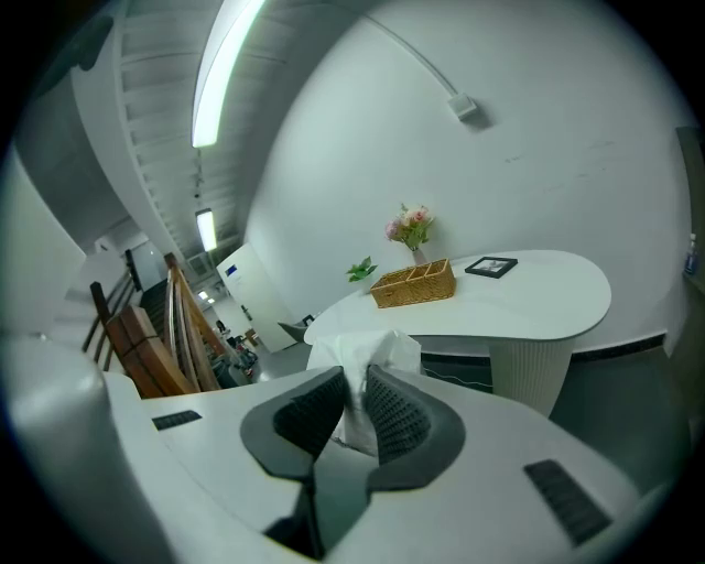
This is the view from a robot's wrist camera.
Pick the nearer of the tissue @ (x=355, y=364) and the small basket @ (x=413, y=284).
The tissue is in front.
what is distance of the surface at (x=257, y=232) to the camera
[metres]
The depth is 2.199 metres.
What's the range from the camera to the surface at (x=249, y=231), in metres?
2.398 metres.
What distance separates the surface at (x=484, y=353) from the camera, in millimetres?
The surface at (x=484, y=353) sits about 923 millimetres away.
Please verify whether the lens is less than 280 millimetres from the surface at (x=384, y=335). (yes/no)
yes
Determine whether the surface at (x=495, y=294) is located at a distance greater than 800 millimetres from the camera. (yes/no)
no
